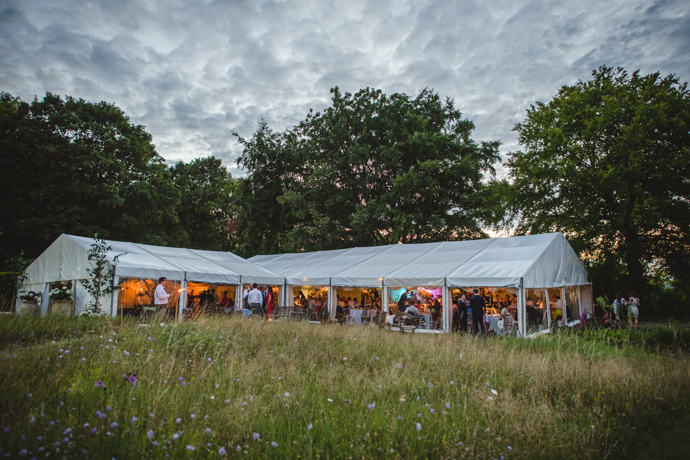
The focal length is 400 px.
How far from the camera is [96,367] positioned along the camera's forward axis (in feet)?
14.4

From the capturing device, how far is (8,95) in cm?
2212

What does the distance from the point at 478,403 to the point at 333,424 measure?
1.65 metres

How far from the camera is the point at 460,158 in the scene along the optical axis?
77.2ft

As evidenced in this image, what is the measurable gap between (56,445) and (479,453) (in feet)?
9.59

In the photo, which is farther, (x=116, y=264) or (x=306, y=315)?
(x=306, y=315)

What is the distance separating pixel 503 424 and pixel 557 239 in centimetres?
1186

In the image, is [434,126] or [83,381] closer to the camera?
[83,381]

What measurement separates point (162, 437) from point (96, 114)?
25093 millimetres

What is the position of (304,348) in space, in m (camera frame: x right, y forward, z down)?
(-0.65, 6.35, 1.90)

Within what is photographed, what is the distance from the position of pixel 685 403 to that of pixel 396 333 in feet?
17.8

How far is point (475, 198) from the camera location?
23.0 m

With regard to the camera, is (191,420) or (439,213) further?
(439,213)

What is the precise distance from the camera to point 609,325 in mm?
12594

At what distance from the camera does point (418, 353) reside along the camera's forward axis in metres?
6.41

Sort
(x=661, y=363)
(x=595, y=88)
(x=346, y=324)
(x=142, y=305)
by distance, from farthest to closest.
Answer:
(x=595, y=88), (x=142, y=305), (x=346, y=324), (x=661, y=363)

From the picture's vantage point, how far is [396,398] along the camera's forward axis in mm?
4316

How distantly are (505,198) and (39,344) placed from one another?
21070 millimetres

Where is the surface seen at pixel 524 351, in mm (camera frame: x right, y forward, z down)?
(3140, 6949, 2135)

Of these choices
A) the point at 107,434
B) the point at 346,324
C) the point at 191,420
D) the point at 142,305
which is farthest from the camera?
the point at 142,305

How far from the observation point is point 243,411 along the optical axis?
11.5 ft

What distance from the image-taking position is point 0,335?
19.7ft

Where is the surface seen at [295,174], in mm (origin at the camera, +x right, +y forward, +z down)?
(-3459, 27547, -3853)
